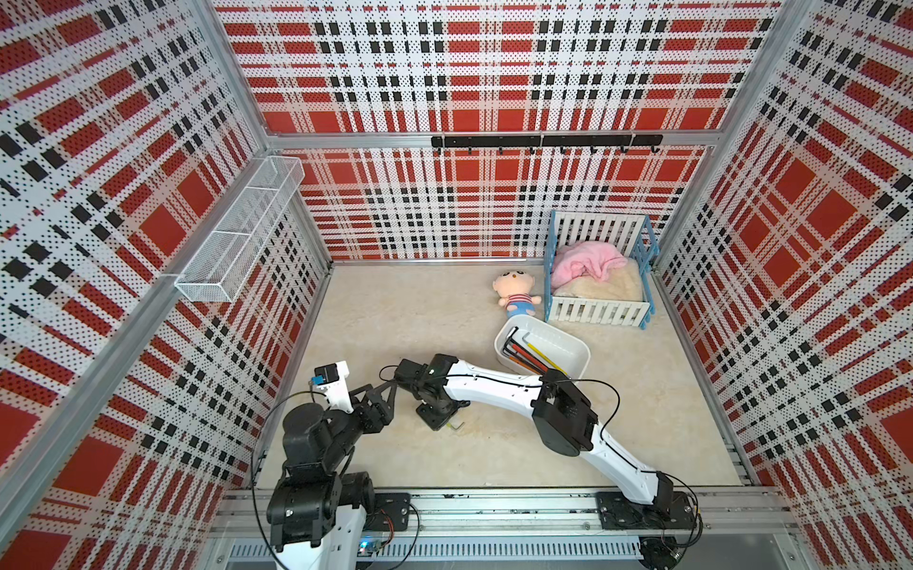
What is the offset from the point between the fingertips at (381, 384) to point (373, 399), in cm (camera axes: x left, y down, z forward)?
-1.1, 0.5, -9.0
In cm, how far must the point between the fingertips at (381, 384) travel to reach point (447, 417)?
18.3
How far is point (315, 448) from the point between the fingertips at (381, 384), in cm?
20.7
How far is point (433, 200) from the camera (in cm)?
110.1
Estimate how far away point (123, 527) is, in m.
0.559
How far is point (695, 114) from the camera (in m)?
0.880
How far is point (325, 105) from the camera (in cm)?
86.1
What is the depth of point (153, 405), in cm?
60.9
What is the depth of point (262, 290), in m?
0.921
